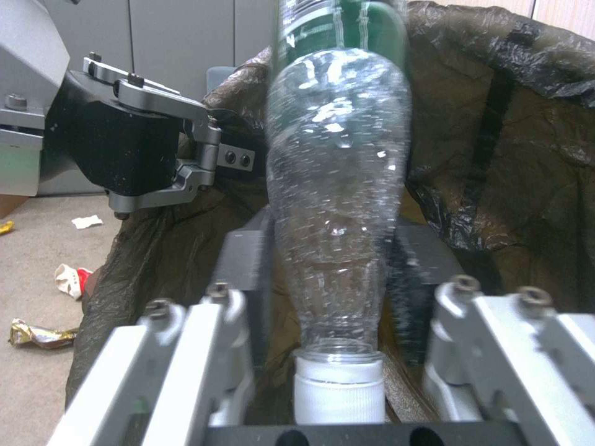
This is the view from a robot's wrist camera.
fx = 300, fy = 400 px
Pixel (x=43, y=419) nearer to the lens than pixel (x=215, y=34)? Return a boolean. True
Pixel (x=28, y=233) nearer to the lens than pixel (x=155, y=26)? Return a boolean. True
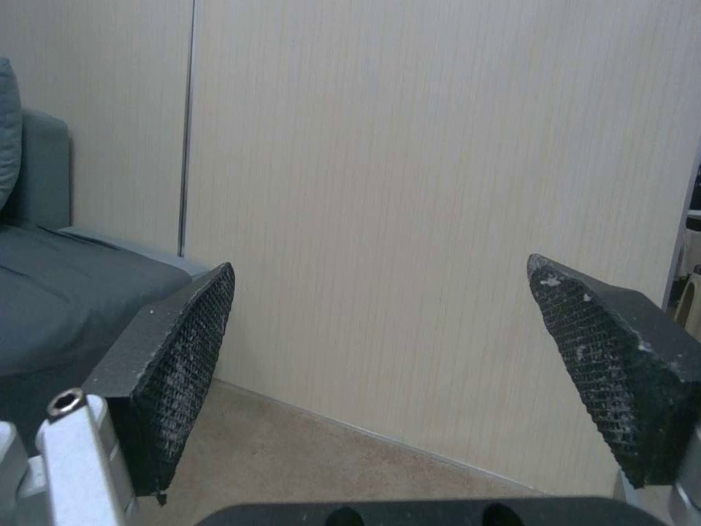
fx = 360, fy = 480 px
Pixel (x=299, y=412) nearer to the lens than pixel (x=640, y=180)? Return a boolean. False
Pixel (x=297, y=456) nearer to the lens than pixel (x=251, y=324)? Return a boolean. True
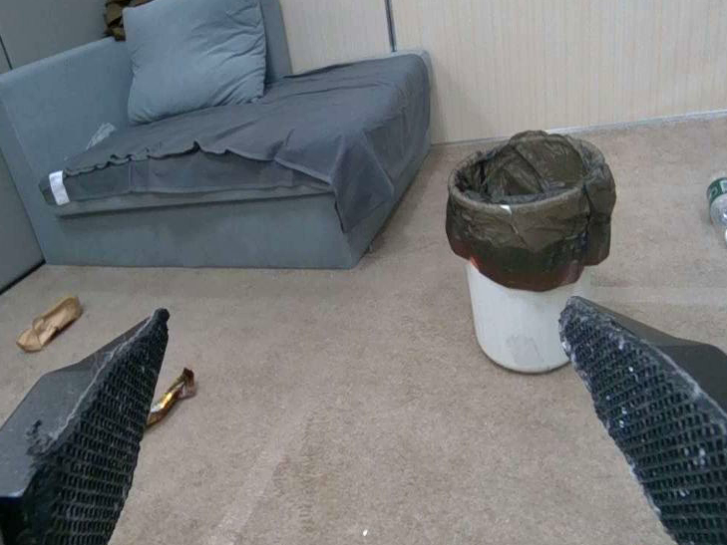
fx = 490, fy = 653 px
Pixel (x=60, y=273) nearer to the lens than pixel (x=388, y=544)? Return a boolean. False
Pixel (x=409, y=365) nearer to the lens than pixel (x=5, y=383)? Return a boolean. True
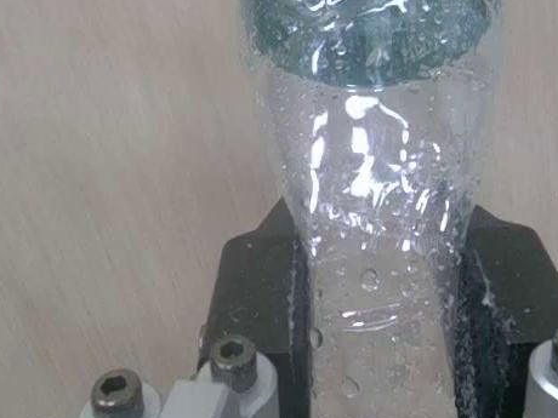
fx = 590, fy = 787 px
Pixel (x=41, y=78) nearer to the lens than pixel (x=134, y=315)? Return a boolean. False
